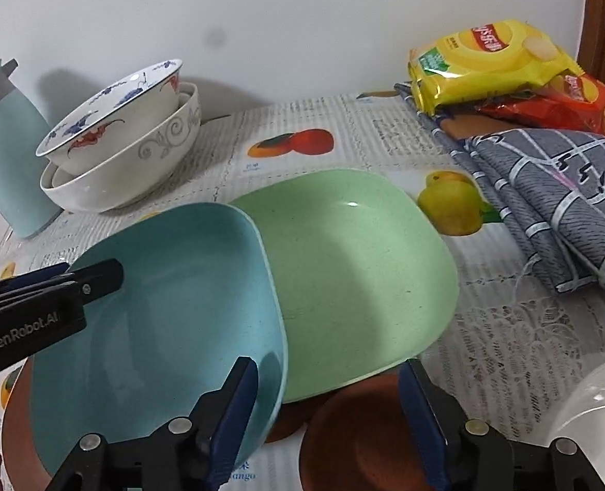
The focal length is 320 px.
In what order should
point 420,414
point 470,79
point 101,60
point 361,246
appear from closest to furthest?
point 420,414 < point 361,246 < point 470,79 < point 101,60

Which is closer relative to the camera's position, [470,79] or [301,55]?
[470,79]

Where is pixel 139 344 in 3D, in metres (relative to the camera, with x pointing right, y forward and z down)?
(-0.091, 0.153, 0.051)

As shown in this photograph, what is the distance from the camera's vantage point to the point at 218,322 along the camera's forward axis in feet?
0.504

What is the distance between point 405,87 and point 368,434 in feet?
1.201

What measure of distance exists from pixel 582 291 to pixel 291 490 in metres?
0.209

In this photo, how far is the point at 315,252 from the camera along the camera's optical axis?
206 millimetres

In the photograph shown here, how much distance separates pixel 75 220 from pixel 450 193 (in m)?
0.383

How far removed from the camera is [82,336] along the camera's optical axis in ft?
0.484

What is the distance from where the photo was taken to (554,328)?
13.8 centimetres

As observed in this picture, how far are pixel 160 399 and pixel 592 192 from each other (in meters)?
0.318

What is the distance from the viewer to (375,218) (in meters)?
0.208

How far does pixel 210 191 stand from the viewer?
26.5cm

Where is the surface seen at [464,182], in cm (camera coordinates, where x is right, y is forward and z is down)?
(12.4, 22.3, -5.3)

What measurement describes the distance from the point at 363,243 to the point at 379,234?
12 millimetres

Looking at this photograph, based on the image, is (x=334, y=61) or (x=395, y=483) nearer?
(x=395, y=483)

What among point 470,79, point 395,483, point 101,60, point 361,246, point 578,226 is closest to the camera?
point 395,483

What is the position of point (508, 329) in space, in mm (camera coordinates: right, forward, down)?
(115, 147, 44)

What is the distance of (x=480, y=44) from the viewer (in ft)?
0.797

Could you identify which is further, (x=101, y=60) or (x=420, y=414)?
(x=101, y=60)

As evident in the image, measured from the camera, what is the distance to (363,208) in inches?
8.39

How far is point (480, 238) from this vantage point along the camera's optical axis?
0.195 metres
